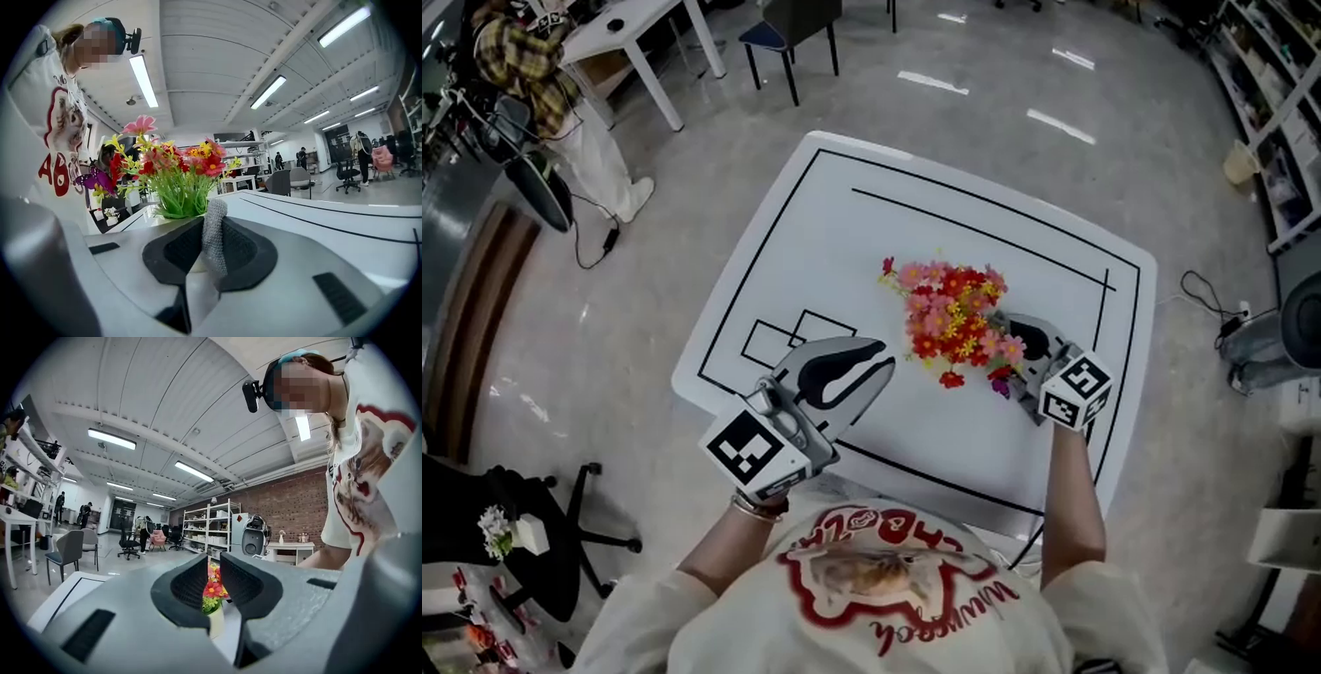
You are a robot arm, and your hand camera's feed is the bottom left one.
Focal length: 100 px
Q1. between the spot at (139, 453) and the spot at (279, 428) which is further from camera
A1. The spot at (139, 453)

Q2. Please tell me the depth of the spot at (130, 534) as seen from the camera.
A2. ~2.52 m

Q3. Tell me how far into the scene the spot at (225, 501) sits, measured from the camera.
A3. ~4.17 m

